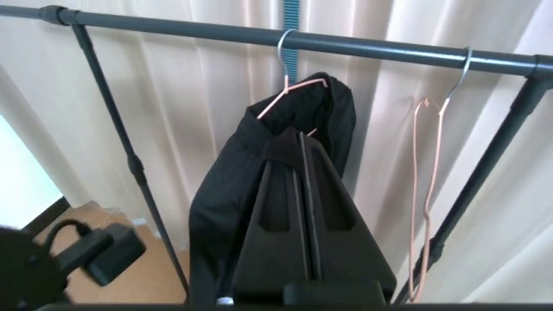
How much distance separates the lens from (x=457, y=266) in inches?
34.24

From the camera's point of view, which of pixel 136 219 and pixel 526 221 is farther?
pixel 136 219

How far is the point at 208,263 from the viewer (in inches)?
19.14

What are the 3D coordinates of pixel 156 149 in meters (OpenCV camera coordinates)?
(-0.455, -0.027, 1.089)

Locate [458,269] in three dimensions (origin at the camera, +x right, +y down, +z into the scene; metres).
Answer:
(0.577, 0.357, 0.872)

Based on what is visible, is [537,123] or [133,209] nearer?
[537,123]

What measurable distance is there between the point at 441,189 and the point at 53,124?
1.518 m

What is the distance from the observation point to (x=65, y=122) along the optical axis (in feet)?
3.934

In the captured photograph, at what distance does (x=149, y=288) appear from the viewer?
1378 mm

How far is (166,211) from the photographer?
55.04 inches

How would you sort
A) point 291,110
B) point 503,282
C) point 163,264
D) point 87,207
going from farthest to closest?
point 87,207 > point 163,264 > point 503,282 > point 291,110

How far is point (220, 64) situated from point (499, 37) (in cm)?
56.2

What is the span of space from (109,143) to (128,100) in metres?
0.330

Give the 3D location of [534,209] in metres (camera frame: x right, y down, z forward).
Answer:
(0.593, 0.122, 0.633)

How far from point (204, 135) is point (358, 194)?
0.505m

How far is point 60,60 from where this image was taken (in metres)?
0.948

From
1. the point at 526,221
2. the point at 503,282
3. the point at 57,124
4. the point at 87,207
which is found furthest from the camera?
the point at 87,207

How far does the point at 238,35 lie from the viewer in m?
0.437

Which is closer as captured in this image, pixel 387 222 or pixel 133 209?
pixel 387 222

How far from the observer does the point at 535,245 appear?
0.696m

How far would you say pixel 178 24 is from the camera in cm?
48.2

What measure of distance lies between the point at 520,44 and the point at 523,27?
2.7 cm

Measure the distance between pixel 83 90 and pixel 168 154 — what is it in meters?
0.377
